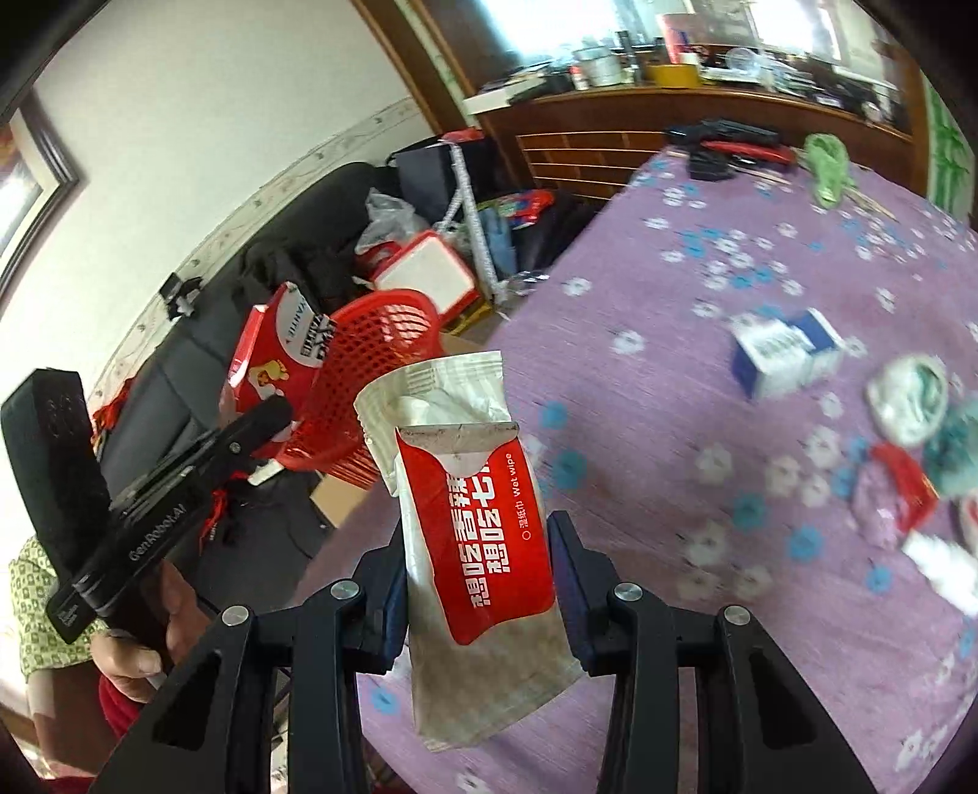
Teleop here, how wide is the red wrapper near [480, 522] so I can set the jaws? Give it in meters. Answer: around 0.033 meters
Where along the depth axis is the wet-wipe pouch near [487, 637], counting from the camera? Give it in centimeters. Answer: around 8.6 centimeters
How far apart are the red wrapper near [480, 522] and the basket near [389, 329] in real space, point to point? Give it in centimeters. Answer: around 34.7 centimeters
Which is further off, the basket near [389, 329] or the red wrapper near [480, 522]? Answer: the basket
